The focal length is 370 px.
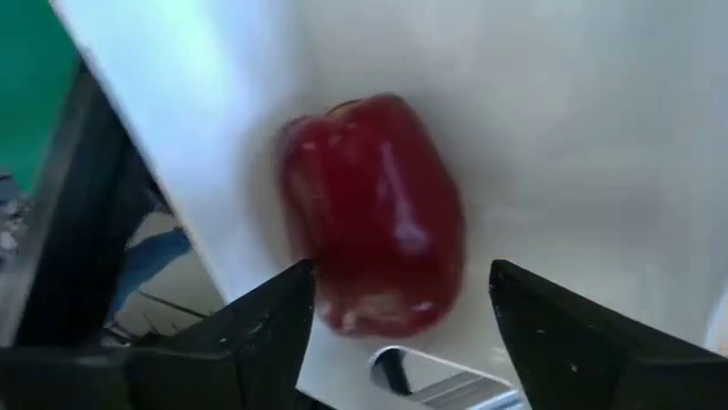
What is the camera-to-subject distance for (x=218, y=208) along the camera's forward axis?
0.12 meters

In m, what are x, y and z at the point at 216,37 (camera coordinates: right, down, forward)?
(-0.046, -0.052, 0.111)

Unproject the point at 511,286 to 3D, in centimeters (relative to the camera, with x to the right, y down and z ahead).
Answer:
(3.6, 1.9, 9.2)

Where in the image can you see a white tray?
[569, 136]

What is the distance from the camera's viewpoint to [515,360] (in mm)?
91

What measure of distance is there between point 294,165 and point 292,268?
3.3 cm

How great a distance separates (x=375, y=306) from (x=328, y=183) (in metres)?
0.04

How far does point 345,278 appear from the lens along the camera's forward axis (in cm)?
11.7

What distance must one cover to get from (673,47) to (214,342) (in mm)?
124

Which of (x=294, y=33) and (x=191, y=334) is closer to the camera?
(x=191, y=334)

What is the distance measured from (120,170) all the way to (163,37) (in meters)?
0.04

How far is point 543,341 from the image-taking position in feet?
0.26

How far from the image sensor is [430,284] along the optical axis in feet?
0.37

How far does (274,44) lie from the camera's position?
12.5cm

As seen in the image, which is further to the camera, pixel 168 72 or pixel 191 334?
pixel 168 72

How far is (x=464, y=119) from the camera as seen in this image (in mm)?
126

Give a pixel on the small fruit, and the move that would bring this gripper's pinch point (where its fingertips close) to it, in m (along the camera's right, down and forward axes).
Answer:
[375, 216], offset (-0.008, -0.017, -0.001)

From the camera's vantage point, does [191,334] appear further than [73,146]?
No

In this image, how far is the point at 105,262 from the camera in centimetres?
11.9
